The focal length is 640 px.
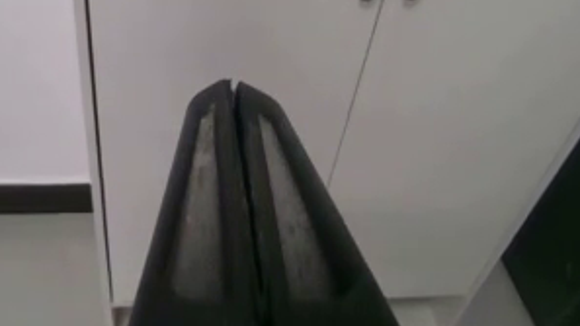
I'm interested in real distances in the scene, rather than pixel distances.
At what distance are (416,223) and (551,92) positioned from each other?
0.218 meters

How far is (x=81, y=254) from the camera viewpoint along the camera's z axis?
3.364ft

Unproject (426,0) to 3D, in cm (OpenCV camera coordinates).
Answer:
(11.2, -13.7, 56.0)

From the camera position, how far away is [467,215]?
2.670 feet

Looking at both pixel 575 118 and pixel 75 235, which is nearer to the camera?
pixel 575 118

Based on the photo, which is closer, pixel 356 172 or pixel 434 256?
pixel 356 172

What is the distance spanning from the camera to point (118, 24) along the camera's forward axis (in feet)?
1.651

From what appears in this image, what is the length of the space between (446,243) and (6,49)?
62.7 centimetres

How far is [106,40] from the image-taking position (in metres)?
0.510

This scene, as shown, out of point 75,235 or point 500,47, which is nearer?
point 500,47

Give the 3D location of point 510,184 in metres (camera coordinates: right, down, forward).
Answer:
(0.244, 0.023, 0.780)

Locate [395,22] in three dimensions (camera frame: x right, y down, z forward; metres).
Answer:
(0.088, -0.121, 0.571)

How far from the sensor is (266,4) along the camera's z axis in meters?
0.525

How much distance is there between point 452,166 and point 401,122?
0.105m

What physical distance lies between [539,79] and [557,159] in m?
0.130

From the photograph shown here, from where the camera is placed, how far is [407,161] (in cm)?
71.3

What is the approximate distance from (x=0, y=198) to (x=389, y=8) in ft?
2.458

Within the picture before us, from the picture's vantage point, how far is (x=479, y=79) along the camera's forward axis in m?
0.643

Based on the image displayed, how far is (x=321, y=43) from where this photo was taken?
0.569m

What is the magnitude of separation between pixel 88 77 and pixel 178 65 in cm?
7.8

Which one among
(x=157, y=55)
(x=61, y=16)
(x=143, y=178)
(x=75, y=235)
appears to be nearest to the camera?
(x=157, y=55)

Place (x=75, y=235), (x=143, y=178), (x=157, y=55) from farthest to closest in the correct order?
(x=75, y=235), (x=143, y=178), (x=157, y=55)

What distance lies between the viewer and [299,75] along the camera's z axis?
591mm
